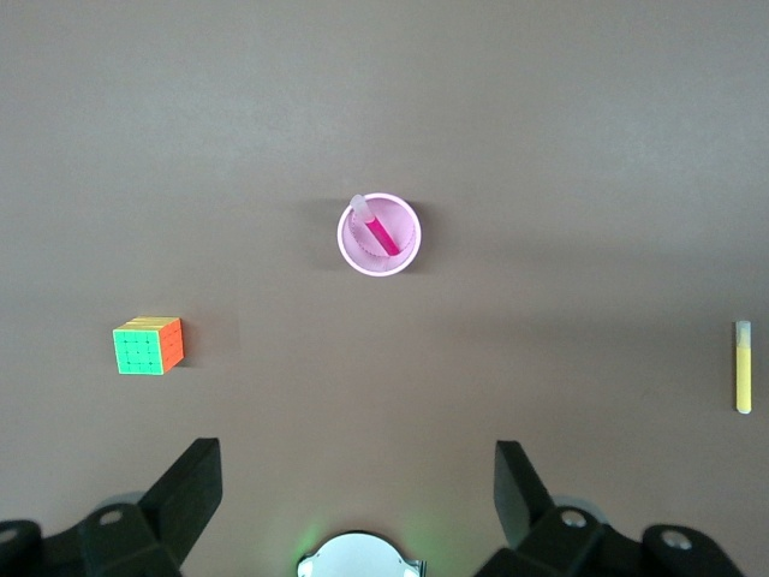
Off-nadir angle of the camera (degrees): 13
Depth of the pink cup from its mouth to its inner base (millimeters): 90
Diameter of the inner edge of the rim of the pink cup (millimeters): 82
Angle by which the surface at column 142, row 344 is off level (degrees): 1
